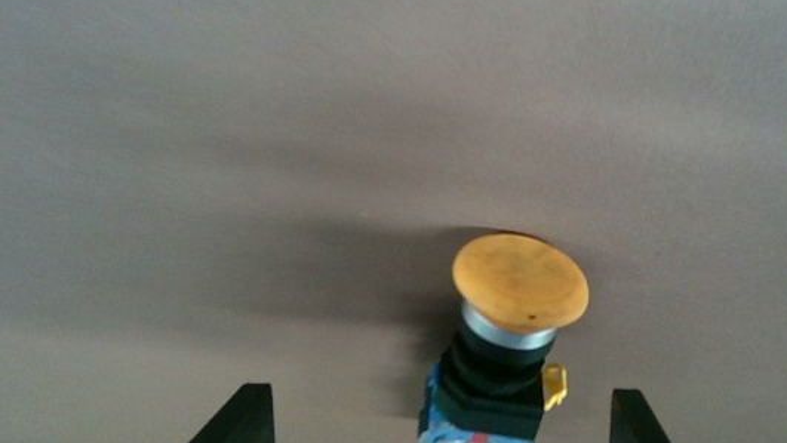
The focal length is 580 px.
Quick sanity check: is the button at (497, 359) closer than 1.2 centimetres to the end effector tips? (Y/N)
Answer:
N
